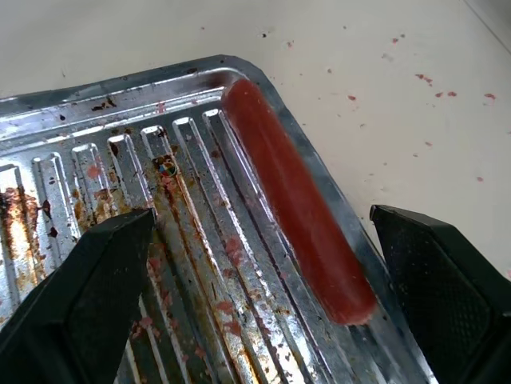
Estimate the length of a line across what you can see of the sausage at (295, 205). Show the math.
Real span ≈ 11.3 cm
Endpoints: (220, 69), (361, 323)
Apparent span = √((361 - 220)² + (323 - 69)²) = 291 px
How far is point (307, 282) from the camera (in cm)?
10.5
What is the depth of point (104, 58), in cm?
14.2
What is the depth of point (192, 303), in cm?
9.9
